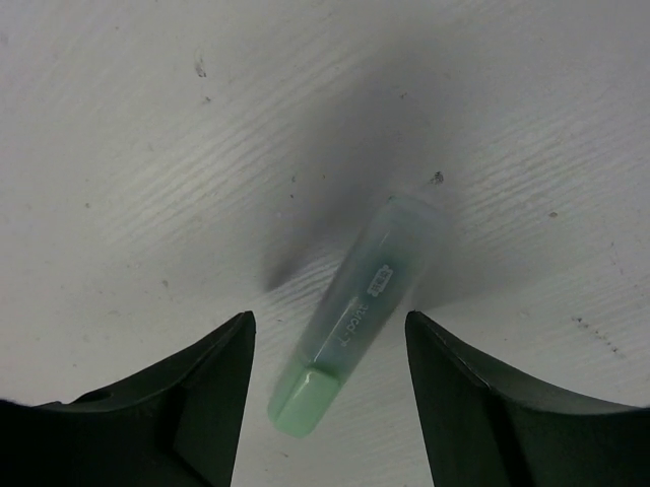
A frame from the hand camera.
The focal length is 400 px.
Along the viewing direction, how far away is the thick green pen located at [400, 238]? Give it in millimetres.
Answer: ~143 millimetres
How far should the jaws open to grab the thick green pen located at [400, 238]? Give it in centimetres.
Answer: ~2.5 centimetres
